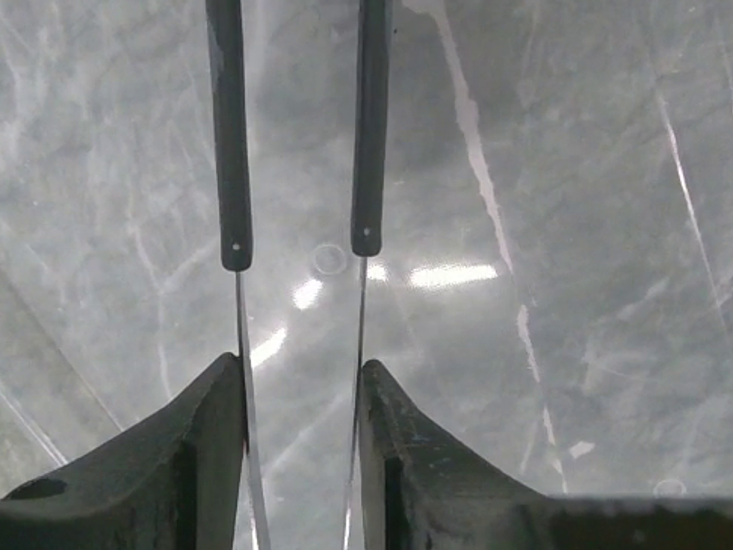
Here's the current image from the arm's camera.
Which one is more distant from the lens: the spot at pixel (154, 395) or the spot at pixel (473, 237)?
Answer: Checking the spot at pixel (154, 395) against the spot at pixel (473, 237), the farther from the camera turns out to be the spot at pixel (154, 395).
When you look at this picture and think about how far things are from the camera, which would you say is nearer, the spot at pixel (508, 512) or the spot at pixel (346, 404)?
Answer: Weighing the spot at pixel (508, 512) against the spot at pixel (346, 404) for camera distance, the nearer is the spot at pixel (508, 512).
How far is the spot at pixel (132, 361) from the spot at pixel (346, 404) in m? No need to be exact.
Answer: The distance of the spot at pixel (132, 361) from the spot at pixel (346, 404) is about 0.08 metres.
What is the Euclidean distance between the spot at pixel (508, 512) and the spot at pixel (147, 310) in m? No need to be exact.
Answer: As the crow flies, the spot at pixel (508, 512) to the spot at pixel (147, 310) is 0.20 metres.
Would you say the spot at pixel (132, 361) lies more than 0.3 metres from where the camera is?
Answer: no
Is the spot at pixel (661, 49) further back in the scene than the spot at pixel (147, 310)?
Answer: no
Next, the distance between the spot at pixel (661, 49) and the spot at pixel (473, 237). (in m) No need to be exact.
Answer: The Euclidean distance from the spot at pixel (661, 49) to the spot at pixel (473, 237) measures 0.07 metres.
